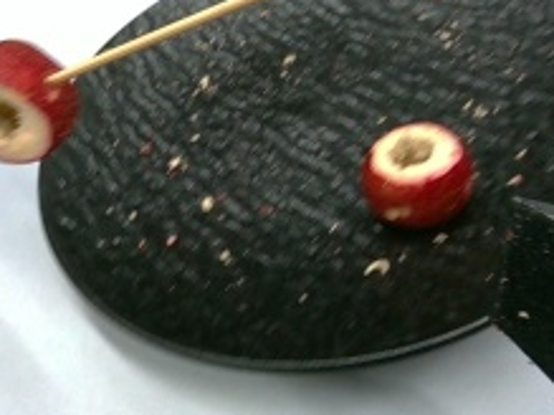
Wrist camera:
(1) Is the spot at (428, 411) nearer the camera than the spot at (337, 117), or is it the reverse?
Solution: Going with the spot at (428, 411).
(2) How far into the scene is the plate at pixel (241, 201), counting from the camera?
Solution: Looks like 19.6 centimeters.
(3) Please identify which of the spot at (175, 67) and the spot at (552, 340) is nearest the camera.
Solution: The spot at (552, 340).
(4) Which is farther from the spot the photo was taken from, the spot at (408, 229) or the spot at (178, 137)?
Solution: The spot at (178, 137), I'd say.
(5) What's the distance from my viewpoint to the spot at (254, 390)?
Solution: 16.6 centimeters.
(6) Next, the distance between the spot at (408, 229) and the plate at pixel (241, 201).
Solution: Estimated: 5.7 centimeters.
